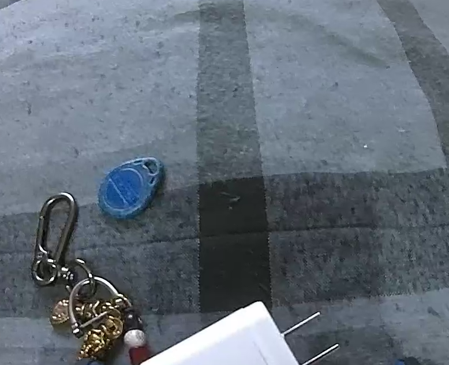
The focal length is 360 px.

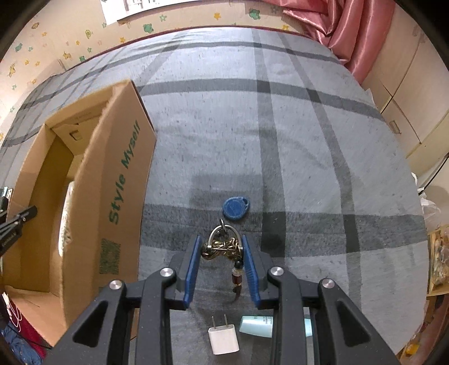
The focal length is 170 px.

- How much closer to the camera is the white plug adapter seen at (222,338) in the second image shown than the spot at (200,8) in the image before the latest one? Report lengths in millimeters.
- 91 millimetres
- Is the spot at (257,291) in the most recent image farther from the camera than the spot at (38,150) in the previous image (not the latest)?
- no
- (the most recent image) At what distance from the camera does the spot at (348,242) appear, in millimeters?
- ~174 millimetres
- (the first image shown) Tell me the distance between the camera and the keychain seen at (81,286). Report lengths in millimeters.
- ~139 millimetres
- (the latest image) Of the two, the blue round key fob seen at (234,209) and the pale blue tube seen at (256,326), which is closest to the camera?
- the pale blue tube
